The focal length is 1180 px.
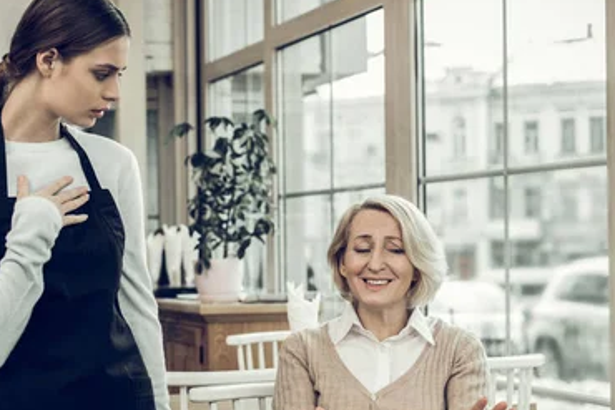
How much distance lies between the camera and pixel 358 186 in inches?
200

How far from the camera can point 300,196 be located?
5.66 meters

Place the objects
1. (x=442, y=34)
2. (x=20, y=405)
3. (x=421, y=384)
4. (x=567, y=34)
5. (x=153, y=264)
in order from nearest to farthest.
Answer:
(x=20, y=405) < (x=421, y=384) < (x=442, y=34) < (x=153, y=264) < (x=567, y=34)

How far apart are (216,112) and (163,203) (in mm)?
628

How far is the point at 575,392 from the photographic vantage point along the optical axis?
358cm

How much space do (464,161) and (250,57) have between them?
1707 centimetres

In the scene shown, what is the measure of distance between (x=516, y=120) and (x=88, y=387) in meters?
22.4

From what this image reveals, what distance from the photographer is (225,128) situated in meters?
5.69

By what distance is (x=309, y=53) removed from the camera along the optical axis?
5543 mm

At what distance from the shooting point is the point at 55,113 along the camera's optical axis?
180cm

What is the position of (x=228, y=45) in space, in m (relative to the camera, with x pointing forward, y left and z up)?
(6.42, 0.43, 0.87)

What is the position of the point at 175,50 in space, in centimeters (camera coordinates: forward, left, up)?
(669, 75, 88)

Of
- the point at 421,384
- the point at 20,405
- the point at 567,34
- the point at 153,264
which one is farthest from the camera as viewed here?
the point at 567,34

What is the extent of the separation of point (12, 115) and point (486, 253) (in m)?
29.5

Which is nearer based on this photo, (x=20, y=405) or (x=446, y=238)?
(x=20, y=405)

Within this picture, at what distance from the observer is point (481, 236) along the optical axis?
30.9 meters

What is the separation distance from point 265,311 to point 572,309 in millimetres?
17662

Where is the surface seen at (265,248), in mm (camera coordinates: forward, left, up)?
(5996, 216, -220)

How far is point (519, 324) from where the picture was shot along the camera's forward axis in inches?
690

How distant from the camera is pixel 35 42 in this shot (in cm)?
176

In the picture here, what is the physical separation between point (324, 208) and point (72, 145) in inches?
142

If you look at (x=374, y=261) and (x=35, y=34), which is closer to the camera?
(x=35, y=34)
